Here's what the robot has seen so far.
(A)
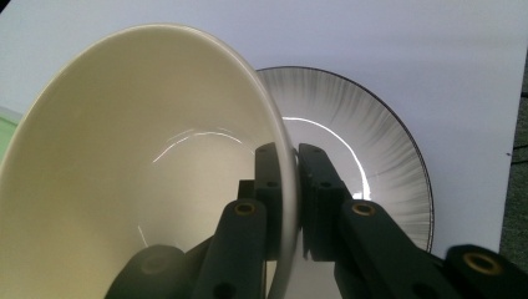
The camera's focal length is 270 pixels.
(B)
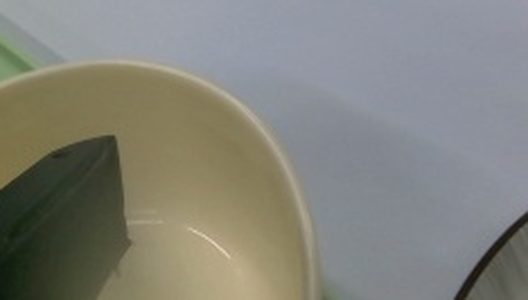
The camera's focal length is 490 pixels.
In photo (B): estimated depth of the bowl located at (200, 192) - 158 mm
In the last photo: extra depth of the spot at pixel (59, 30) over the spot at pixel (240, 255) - 87 mm
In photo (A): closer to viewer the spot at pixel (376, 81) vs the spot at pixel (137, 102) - the spot at pixel (137, 102)
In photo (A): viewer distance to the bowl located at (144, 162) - 148 mm
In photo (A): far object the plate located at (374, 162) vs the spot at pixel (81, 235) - the plate located at (374, 162)
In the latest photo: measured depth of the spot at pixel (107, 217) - 84 mm
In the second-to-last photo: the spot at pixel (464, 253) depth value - 53 mm
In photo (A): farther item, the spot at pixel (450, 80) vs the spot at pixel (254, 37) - the spot at pixel (254, 37)
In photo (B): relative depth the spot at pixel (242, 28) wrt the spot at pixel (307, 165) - 44 mm
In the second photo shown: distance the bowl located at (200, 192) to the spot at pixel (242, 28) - 95 mm
